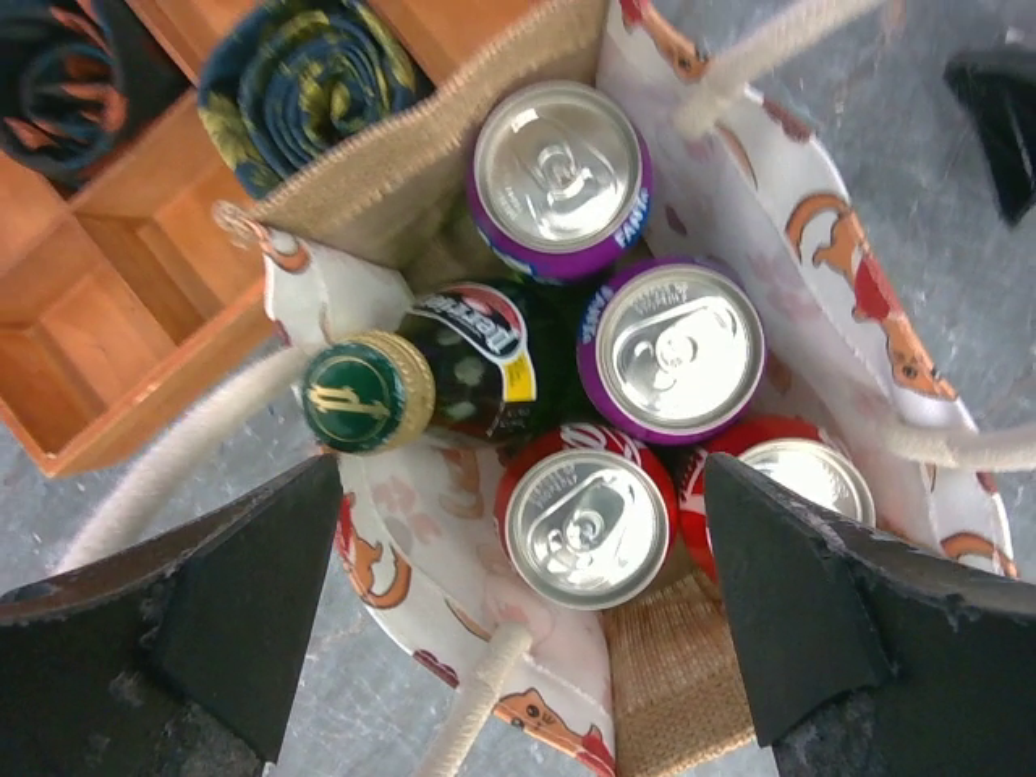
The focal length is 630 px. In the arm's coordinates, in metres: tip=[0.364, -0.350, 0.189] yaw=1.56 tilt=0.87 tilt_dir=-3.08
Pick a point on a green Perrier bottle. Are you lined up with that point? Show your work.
Green Perrier bottle: at (476, 368)
Where the gripper would land, going straight down: (537, 441)
Offset right in the image ≈ -0.017 m
Offset up in the image ≈ 0.025 m
Image right, in the arm's axes = (cos(yaw), sin(yaw)) = (cos(1.56), sin(1.56)) = (0.011, 1.000)
Image up, in the arm's axes = (-sin(yaw), cos(yaw)) = (-1.000, 0.011)
Move = offset right × image right + offset up × image up = -0.017 × (0.011, 1.000) + 0.025 × (-1.000, 0.011) = (-0.025, -0.017) m
Target = tip + move = (0.364, -0.350) + (-0.025, -0.017) = (0.339, -0.367) m
Length of the move = √((-0.025)² + (-0.017)²) = 0.030 m
Lined up (within 0.02 m)? 0.030 ≥ 0.02, so no
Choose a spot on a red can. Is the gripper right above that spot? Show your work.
Red can: at (585, 513)
Where the gripper would land, going straight down: (537, 441)
Offset right in the image ≈ 0.015 m
Offset up in the image ≈ -0.023 m
Image right, in the arm's axes = (cos(yaw), sin(yaw)) = (cos(1.56), sin(1.56)) = (0.011, 1.000)
Image up, in the arm's axes = (-sin(yaw), cos(yaw)) = (-1.000, 0.011)
Move = offset right × image right + offset up × image up = 0.015 × (0.011, 1.000) + (-0.023) × (-1.000, 0.011) = (0.023, 0.015) m
Target = tip + move = (0.364, -0.350) + (0.023, 0.015) = (0.387, -0.335) m
Length of the move = √(0.023² + 0.015²) = 0.027 m
Lined up (within 0.02 m)? 0.027 ≥ 0.02, so no
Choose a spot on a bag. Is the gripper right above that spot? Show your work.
Bag: at (632, 688)
Where the gripper would land, going straight down: (537, 441)
Offset right in the image ≈ 0.031 m
Offset up in the image ≈ -0.081 m
Image right, in the arm's axes = (cos(yaw), sin(yaw)) = (cos(1.56), sin(1.56)) = (0.011, 1.000)
Image up, in the arm's axes = (-sin(yaw), cos(yaw)) = (-1.000, 0.011)
Move = offset right × image right + offset up × image up = 0.031 × (0.011, 1.000) + (-0.081) × (-1.000, 0.011) = (0.081, 0.030) m
Target = tip + move = (0.364, -0.350) + (0.081, 0.030) = (0.445, -0.320) m
Length of the move = √(0.081² + 0.030²) = 0.086 m
Lined up (within 0.02 m)? 0.086 ≥ 0.02, so no
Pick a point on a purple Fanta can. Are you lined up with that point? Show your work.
Purple Fanta can: at (559, 177)
Where the gripper would land, going straight down: (537, 441)
Offset right in the image ≈ 0.008 m
Offset up in the image ≈ 0.087 m
Image right, in the arm's axes = (cos(yaw), sin(yaw)) = (cos(1.56), sin(1.56)) = (0.011, 1.000)
Image up, in the arm's axes = (-sin(yaw), cos(yaw)) = (-1.000, 0.011)
Move = offset right × image right + offset up × image up = 0.008 × (0.011, 1.000) + 0.087 × (-1.000, 0.011) = (-0.087, 0.009) m
Target = tip + move = (0.364, -0.350) + (-0.087, 0.009) = (0.277, -0.341) m
Length of the move = √((-0.087)² + 0.009²) = 0.087 m
Lined up (within 0.02 m)? 0.087 ≥ 0.02, so no
